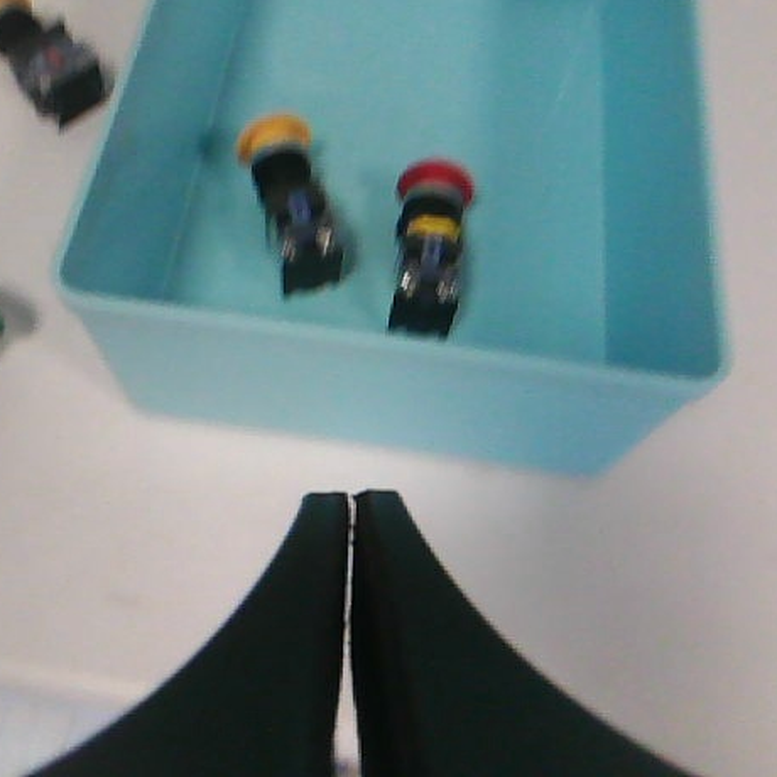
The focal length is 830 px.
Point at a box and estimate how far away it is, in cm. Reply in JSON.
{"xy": [546, 76], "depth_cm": 50.2}
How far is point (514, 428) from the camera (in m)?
0.34
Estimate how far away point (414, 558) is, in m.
0.09
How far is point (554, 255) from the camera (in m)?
0.44
